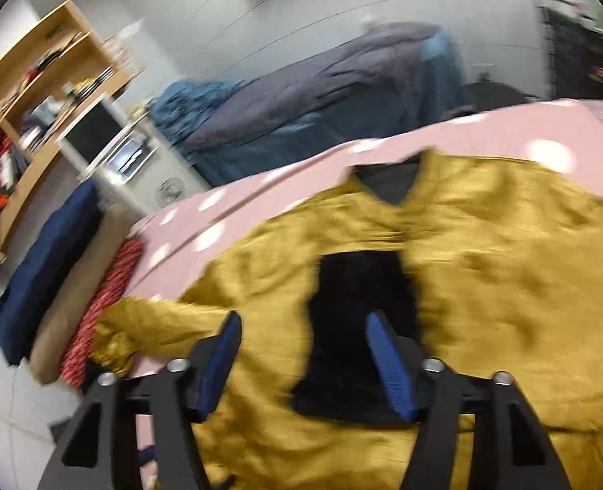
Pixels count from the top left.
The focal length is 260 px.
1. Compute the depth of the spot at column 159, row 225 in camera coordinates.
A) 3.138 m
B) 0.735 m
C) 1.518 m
B
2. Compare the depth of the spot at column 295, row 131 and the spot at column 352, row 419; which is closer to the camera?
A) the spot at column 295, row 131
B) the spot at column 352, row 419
B
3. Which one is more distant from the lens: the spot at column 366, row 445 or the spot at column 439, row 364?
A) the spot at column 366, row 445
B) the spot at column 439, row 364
A
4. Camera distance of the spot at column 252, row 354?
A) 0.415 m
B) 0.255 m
B
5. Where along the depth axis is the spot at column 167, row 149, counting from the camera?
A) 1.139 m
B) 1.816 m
A
